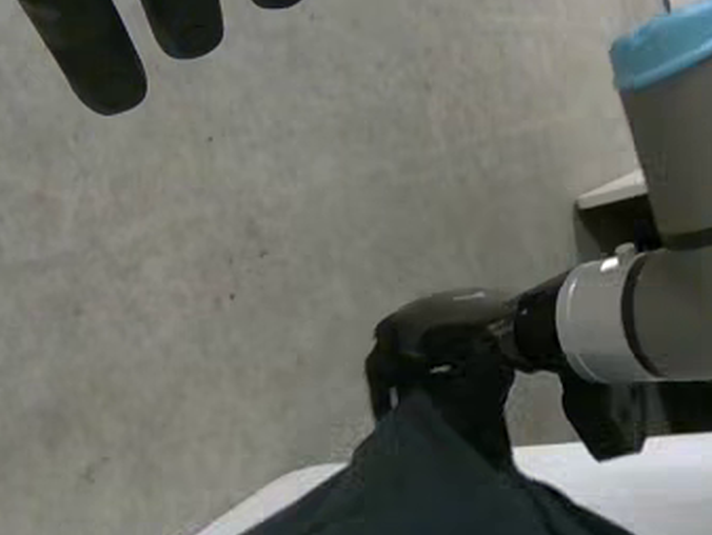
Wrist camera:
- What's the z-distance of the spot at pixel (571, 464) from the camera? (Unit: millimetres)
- In camera coordinates, the spot at pixel (571, 464) has a depth of 689 millimetres.
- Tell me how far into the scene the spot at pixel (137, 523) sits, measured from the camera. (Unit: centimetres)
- Looking through the camera, the spot at pixel (137, 523) is about 79.2 centimetres away.
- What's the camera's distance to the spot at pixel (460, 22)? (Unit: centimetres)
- The distance between the lens and the spot at pixel (460, 22) is 145.9 centimetres.
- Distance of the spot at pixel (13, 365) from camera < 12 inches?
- No.
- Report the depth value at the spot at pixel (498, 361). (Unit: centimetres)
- The range from the camera to the spot at pixel (498, 361) is 45.4 centimetres.
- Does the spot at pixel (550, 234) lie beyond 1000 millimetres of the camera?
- Yes.
